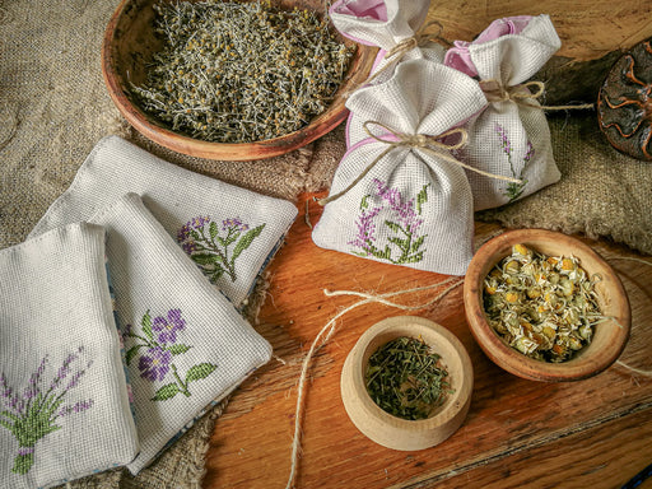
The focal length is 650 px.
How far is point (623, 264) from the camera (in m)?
0.349
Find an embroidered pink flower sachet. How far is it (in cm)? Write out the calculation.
Position in the image: (181, 210)
Edges: (77, 175), (278, 246)
Apparent span = sqrt((278 - 77)^2 + (246 - 175)^2) = 213 px
Physical span: about 11.7 cm
Depth = focal length * physical span / apparent span = 650 * 11.7 / 213 = 35.7 cm
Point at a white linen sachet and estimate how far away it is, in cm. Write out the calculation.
Position in the image: (171, 329)
Edges: (133, 194), (196, 415)
Apparent span = sqrt((196 - 133)^2 + (415 - 194)^2) = 230 px
Physical span: about 11.3 cm
Depth = focal length * physical span / apparent span = 650 * 11.3 / 230 = 31.9 cm
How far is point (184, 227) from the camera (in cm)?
35.2
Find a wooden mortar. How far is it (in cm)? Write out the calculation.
Position in the image: (395, 424)
Edges: (378, 443), (438, 325)
Apparent span = sqrt((438 - 378)^2 + (443 - 325)^2) = 132 px
Physical span: about 6.0 cm
Depth = focal length * physical span / apparent span = 650 * 6.0 / 132 = 29.5 cm
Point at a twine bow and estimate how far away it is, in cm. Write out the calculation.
Position in the image: (417, 144)
Edges: (317, 200), (518, 180)
Apparent span = sqrt((518 - 317)^2 + (200 - 180)^2) = 202 px
Physical span: about 10.0 cm
Depth = focal length * physical span / apparent span = 650 * 10.0 / 202 = 32.2 cm
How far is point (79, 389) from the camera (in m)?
0.305
